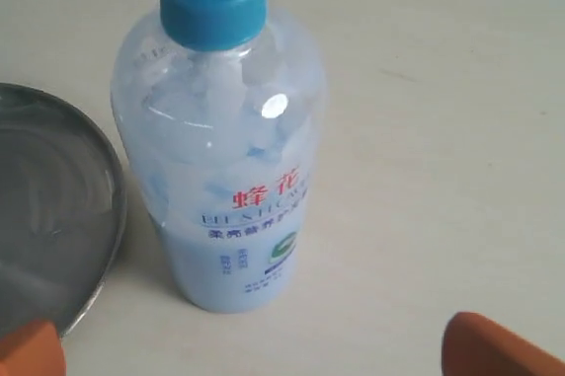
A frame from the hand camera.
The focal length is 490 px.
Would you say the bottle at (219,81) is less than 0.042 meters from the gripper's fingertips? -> No
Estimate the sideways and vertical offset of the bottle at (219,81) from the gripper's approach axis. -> 0.010 meters to the left, then 0.059 meters up
